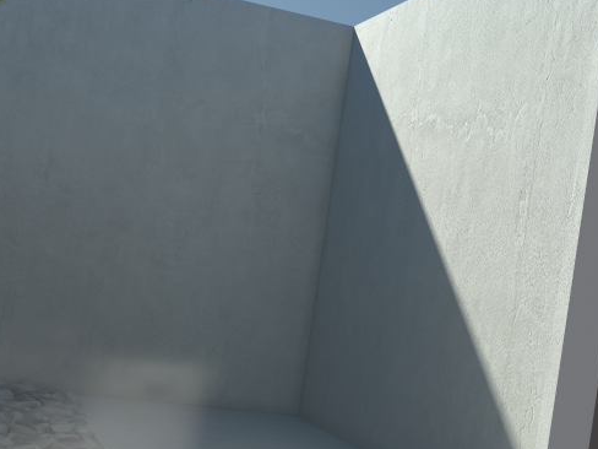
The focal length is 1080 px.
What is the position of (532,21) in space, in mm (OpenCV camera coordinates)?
(325, -281, 1520)

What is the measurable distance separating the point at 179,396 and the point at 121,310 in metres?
0.13

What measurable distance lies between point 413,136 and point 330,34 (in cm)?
17

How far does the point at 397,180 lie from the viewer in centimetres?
146

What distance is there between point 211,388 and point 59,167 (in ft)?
1.09

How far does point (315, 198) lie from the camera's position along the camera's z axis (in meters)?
1.42

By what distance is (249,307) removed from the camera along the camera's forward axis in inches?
54.7

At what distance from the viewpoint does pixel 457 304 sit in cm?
148

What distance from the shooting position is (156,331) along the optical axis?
4.44 ft

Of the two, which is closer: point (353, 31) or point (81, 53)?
point (81, 53)

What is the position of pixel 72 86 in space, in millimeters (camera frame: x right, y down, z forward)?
(-270, -164, 1325)

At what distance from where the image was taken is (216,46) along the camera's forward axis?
1380 millimetres

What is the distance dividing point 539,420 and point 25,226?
76 cm

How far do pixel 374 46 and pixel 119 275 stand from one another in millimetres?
449

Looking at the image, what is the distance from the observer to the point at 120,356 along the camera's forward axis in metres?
1.34

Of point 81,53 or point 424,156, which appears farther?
point 424,156

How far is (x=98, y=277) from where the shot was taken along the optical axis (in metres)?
1.33

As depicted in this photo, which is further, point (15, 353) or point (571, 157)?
point (571, 157)

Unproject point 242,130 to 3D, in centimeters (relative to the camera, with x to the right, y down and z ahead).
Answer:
(-7, -12, 139)

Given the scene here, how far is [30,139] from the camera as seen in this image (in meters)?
1.31

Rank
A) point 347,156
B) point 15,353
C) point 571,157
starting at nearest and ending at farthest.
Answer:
point 15,353, point 347,156, point 571,157

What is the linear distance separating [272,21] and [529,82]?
1.24 ft

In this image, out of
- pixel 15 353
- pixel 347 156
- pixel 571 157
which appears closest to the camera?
pixel 15 353
